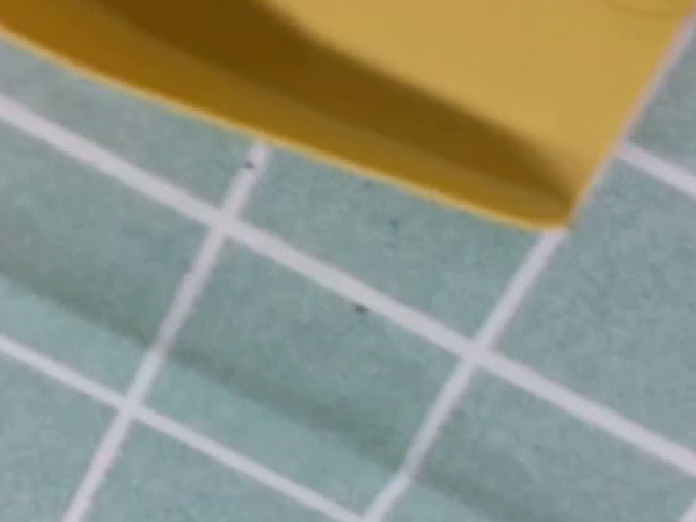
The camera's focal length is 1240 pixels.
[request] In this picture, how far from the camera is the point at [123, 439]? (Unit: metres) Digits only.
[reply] 0.221
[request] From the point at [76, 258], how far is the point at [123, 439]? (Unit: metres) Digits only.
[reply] 0.035
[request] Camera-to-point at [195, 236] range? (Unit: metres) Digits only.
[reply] 0.209
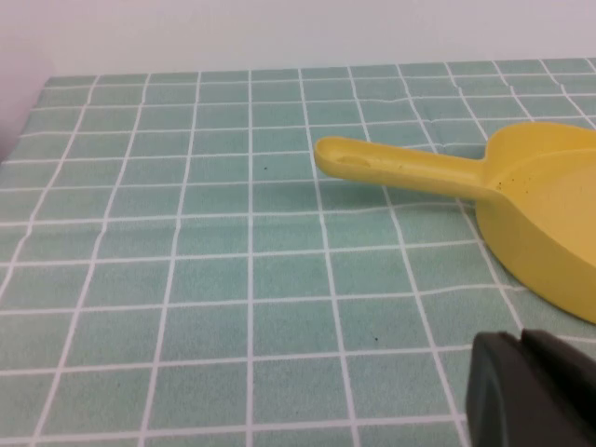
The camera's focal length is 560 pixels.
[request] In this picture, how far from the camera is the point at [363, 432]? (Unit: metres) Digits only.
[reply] 0.275
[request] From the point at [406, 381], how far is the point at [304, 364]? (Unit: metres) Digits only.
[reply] 0.054
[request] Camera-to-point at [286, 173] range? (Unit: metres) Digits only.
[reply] 0.448
